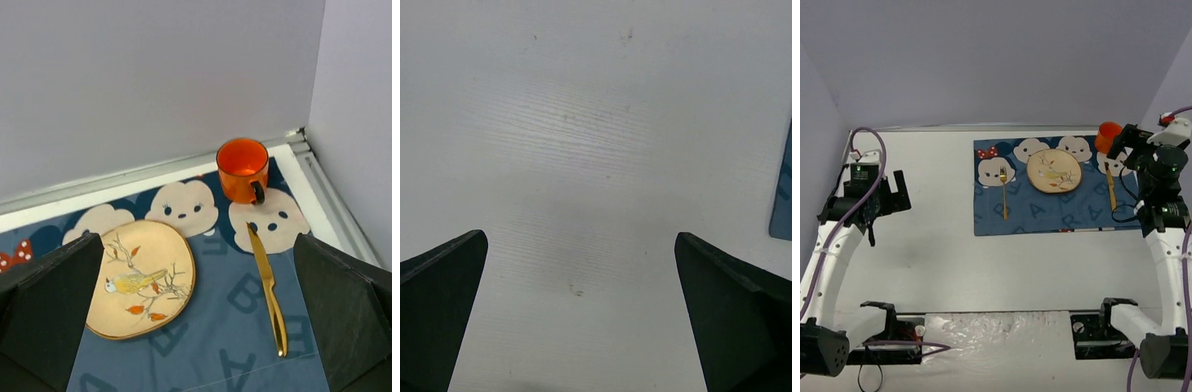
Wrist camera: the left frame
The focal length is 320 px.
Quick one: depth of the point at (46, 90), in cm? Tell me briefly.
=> The point at (46, 90) sits about 50.8 cm away.
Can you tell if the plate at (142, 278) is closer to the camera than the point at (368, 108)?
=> no
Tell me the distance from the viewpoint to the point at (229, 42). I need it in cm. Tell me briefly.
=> That's 50.4 cm.
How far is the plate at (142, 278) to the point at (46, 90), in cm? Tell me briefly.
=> I get 33.8 cm.
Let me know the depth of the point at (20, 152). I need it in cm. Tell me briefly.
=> It's 59.8 cm away.
